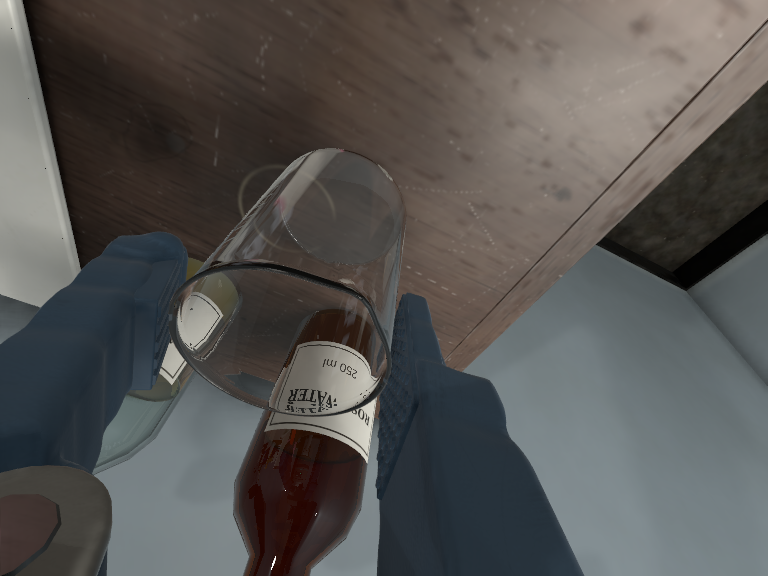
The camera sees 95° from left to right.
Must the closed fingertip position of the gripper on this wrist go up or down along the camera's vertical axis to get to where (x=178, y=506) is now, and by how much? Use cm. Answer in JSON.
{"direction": "down", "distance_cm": 12.1}

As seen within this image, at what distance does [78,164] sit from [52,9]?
6.9 centimetres

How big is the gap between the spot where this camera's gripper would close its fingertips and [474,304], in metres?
0.087

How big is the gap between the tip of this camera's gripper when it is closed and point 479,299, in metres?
0.087

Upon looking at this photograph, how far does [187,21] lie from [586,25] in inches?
5.91

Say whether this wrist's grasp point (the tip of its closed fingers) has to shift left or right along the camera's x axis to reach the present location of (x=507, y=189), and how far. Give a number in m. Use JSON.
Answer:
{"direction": "right", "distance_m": 0.056}

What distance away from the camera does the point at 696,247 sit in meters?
1.050

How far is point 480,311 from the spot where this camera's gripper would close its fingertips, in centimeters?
9.2

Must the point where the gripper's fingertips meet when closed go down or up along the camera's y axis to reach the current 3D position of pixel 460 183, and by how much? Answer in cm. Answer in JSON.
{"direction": "up", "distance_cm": 6.5}

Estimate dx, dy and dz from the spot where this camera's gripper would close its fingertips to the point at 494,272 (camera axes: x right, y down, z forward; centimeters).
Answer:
(6.0, -2.4, 5.3)

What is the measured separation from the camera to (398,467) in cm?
7.8

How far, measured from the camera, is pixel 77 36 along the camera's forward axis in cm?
14.5

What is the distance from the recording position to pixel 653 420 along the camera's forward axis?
19.99 inches

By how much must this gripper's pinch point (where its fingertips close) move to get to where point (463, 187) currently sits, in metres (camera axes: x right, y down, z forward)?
(0.036, -0.064, 0.024)

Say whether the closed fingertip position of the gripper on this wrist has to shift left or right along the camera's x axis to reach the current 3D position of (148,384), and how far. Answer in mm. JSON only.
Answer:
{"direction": "left", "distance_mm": 66}

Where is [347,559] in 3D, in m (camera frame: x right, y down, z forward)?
(-0.025, 0.184, 0.237)

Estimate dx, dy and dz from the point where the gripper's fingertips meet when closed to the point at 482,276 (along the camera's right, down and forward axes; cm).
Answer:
(5.4, -2.2, 5.6)

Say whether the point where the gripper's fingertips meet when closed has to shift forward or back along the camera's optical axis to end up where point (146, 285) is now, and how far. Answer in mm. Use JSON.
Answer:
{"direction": "back", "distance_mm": 52}

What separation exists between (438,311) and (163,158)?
0.559 feet

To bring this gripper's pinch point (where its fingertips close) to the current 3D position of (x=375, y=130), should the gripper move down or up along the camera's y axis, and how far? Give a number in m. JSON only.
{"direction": "up", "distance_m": 0.085}
